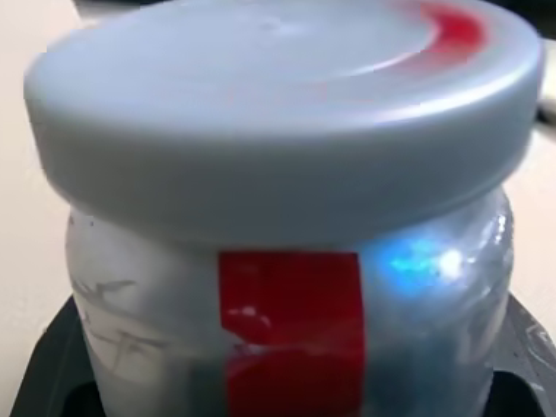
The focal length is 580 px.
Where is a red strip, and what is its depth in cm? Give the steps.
Location: (292, 340)
Opposite edges: (228, 361), (364, 361)
Size in pixels = 364 - 228 = 136 px
Real size ~ 1.5 cm
Distance from the camera = focal length * real size / size in pixels = 580 * 1.5 / 136 = 6.4 cm
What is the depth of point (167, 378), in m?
0.068
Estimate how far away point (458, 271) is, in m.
0.066
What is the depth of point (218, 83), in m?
0.063
